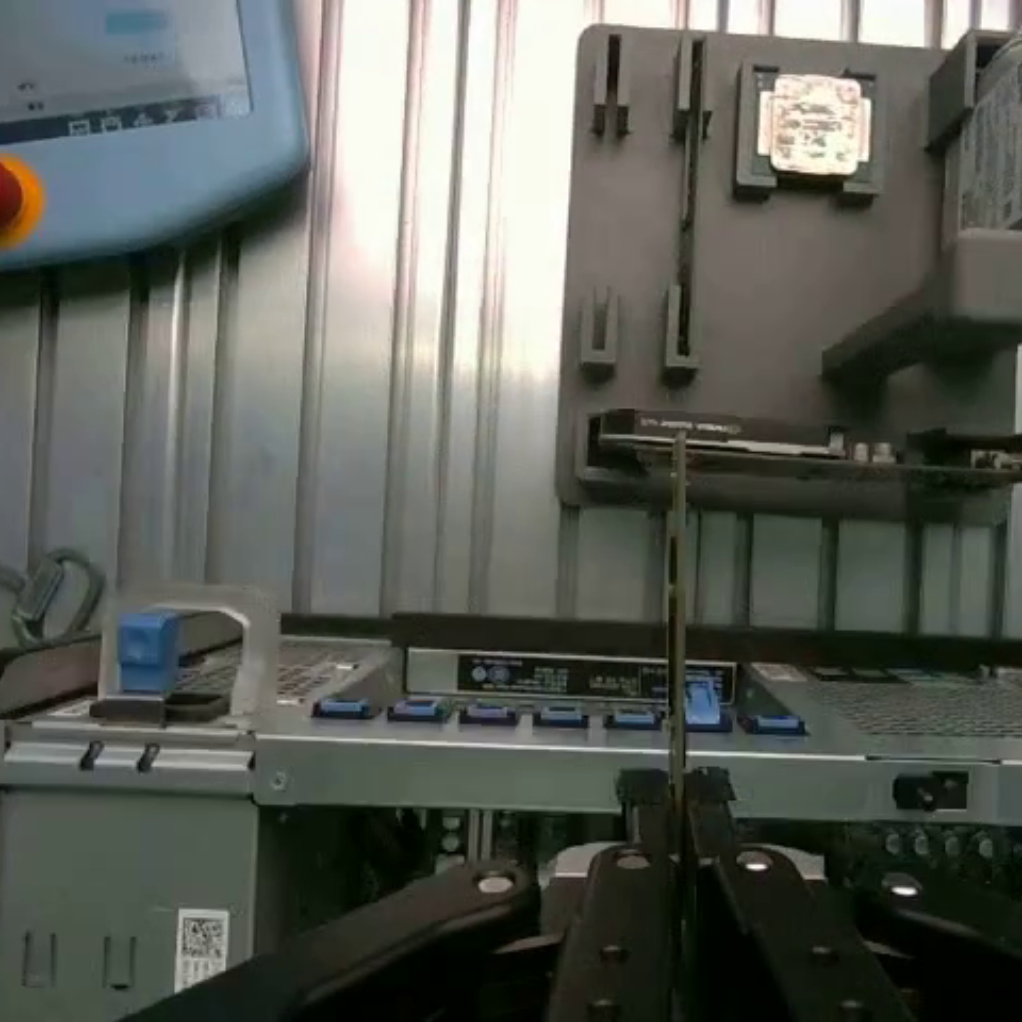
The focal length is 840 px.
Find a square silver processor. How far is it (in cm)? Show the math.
Position in the image: (818, 111)
Endpoints: (819, 75), (819, 175)
Span in the image = 175 − 75 = 100 px
True span ≈ 4.4 cm
Distance from the camera = focal length × true span ÷ span in the image = 840 × 4.4 ÷ 100 = 37.0 cm
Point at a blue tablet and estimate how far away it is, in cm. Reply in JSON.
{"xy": [109, 126], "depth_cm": 34.0}
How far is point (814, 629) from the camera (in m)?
0.38
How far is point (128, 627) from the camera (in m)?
0.21
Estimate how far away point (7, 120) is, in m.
0.34
